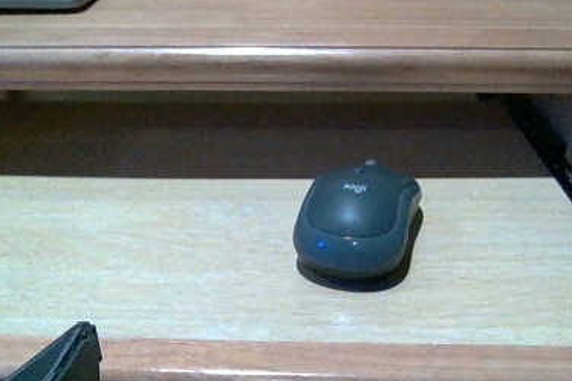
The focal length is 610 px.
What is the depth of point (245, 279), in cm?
29.2
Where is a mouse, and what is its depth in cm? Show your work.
Position in the image: (358, 211)
Endpoints: (304, 202), (407, 237)
Apparent size = √((407 - 304)² + (237 - 202)²) = 109 px
True size ≈ 5.2 cm
Distance = focal length · true size / apparent size = 610 · 5.2 / 109 = 29.1 cm
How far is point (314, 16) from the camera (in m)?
0.42
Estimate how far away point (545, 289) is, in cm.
28.3
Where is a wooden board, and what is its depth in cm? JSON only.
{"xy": [219, 16], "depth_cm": 41.7}
